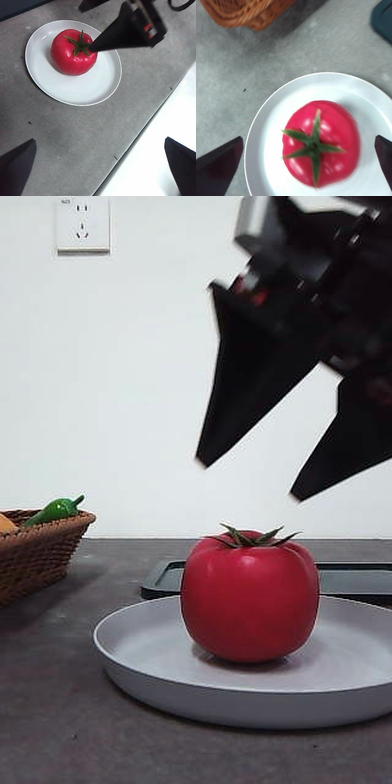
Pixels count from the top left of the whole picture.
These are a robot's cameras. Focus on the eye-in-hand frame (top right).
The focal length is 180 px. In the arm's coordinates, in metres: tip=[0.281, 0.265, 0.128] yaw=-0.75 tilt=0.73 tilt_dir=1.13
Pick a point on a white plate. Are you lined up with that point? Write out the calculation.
White plate: pixel (263, 135)
Going straight down, the gripper lands at: (319, 145)
Gap right in the image ~ -0.084 m
Gap up in the image ~ 0.016 m
Image right, in the arm's axes = (cos(yaw), sin(yaw)) = (cos(-0.75), sin(-0.75)) = (0.732, -0.682)
Image up, in the arm's axes = (-sin(yaw), cos(yaw)) = (0.682, 0.732)
Move = gap right * image right + gap up * image up = -0.084 * (0.732, -0.682) + 0.016 * (0.682, 0.732) = (-0.051, 0.069) m
New position = tip + move = (0.281, 0.265) + (-0.051, 0.069) = (0.230, 0.334) m
Length of the move = sqrt((-0.051)**2 + 0.069**2) = 0.086 m
Lined up (within 0.02 m)? 0.086 >= 0.02, so no
